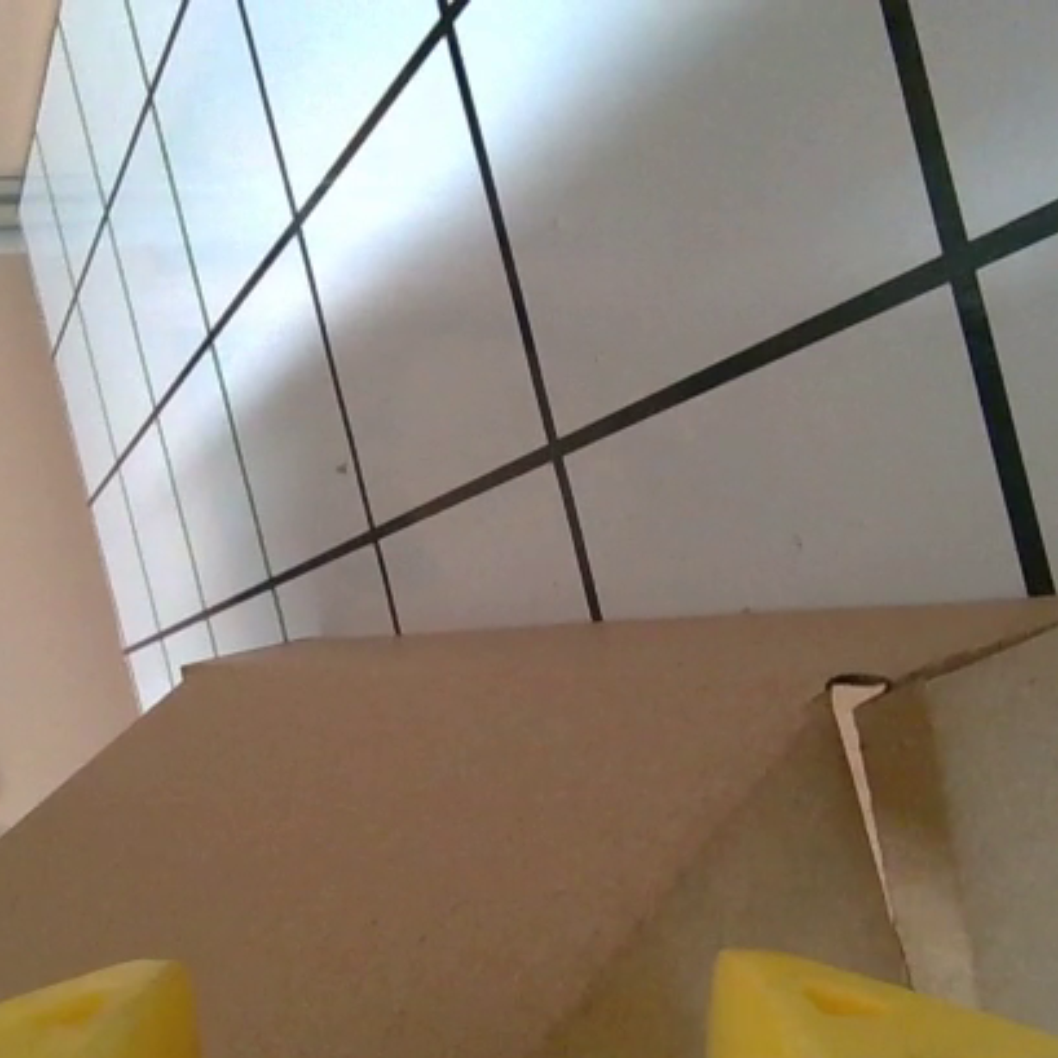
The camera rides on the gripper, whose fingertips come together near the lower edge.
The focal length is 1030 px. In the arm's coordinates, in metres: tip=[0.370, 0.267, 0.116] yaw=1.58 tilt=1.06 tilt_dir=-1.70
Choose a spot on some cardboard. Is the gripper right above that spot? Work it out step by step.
Cardboard: pixel (448, 867)
Spot straight below the gripper: (637, 934)
Error right in the image ≈ -0.034 m
Error up in the image ≈ -0.010 m (measured in the arm's xy plane; from this camera angle, the point appears above the landing spot)
Image right, in the arm's axes = (cos(yaw), sin(yaw)) = (cos(1.58), sin(1.58)) = (-0.009, 1.000)
Image up, in the arm's axes = (-sin(yaw), cos(yaw)) = (-1.000, -0.009)
Move = error right × image right + error up × image up = -0.034 × (-0.009, 1.000) + (-0.010) × (-1.000, -0.009) = (0.010, -0.034) m
Goal = tip + move = (0.370, 0.267) + (0.010, -0.034) = (0.380, 0.233) m
Distance to move = √(0.010² + (-0.034)²) = 0.035 m
Lined up (within 0.02 m)? 0.035 ≥ 0.02, so no
